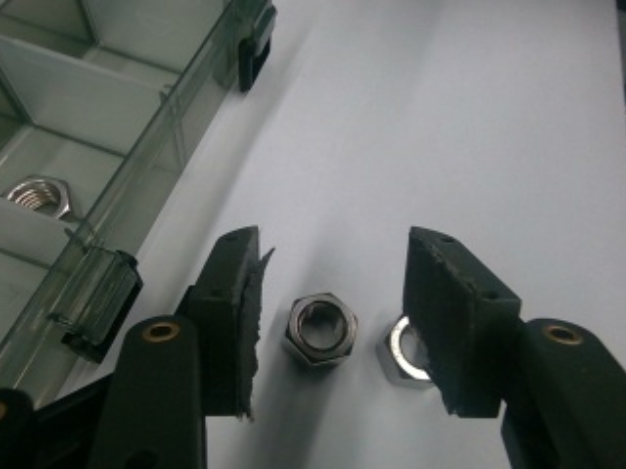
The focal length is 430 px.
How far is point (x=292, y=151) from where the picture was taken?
Point (x=292, y=151) sits about 0.17 meters away.
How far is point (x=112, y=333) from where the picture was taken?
Point (x=112, y=333) sits about 0.12 meters away.
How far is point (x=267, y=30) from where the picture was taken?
Point (x=267, y=30) sits about 0.16 meters away.
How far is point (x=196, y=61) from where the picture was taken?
Point (x=196, y=61) sits about 0.13 meters away.
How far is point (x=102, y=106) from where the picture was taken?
Point (x=102, y=106) sits about 0.14 meters away.
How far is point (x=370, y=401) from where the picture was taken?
Point (x=370, y=401) sits about 0.13 meters away.
